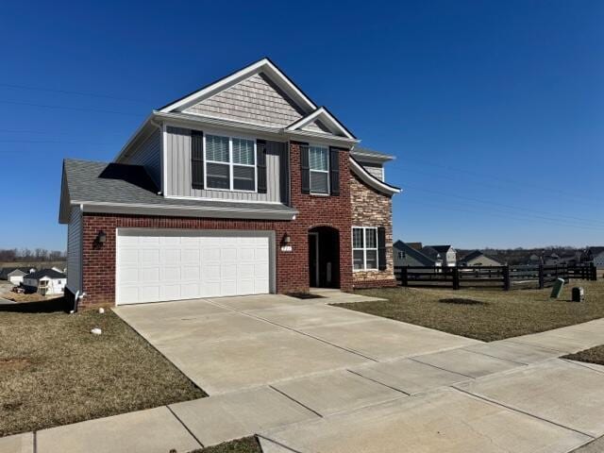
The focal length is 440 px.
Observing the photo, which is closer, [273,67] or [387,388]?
[387,388]

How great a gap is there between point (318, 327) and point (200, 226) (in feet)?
19.1

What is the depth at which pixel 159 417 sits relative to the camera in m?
4.62

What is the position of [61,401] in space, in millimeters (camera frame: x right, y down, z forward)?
(-2724, 1986, 4996)

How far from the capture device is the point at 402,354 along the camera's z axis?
740cm

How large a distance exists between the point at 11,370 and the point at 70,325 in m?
3.63

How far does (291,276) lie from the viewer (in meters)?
15.4

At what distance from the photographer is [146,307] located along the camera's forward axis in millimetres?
12070

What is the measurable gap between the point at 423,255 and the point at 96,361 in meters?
59.3

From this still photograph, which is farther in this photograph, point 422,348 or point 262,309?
point 262,309

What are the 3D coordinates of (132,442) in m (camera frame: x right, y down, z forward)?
(-1.55, 1.98, 4.04)

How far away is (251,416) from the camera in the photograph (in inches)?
185

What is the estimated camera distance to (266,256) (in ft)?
49.8

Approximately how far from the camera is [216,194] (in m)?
14.6

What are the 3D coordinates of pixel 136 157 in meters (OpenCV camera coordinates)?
(-6.53, -2.74, 17.38)

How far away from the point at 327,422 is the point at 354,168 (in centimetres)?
1441

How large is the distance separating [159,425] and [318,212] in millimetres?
12329

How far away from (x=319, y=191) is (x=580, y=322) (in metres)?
9.17

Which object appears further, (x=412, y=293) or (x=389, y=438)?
(x=412, y=293)

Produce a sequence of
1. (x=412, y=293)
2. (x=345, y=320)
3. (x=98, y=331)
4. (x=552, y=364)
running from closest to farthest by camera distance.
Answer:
1. (x=552, y=364)
2. (x=98, y=331)
3. (x=345, y=320)
4. (x=412, y=293)

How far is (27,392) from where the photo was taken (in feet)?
17.4

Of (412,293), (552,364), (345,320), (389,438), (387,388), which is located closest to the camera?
(389,438)

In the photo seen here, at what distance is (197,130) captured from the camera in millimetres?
14195
